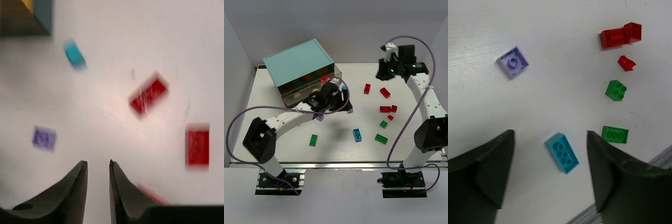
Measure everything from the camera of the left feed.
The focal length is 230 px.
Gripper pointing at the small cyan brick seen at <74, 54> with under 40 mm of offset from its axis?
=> nope
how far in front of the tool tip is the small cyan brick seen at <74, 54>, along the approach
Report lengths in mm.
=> roughly 268 mm
